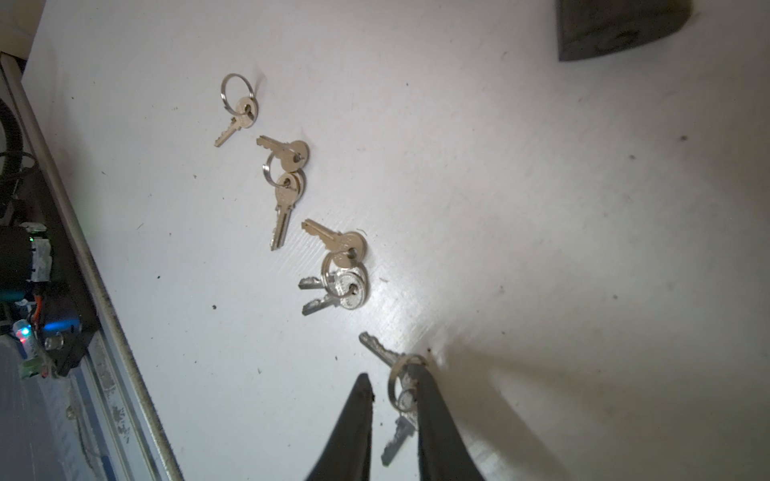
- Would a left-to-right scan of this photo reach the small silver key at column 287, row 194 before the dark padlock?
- Yes
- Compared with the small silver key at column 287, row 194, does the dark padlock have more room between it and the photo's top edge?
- No
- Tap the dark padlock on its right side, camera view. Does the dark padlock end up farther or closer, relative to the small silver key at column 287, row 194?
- Closer
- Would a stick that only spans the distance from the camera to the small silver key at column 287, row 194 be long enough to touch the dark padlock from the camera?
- Yes
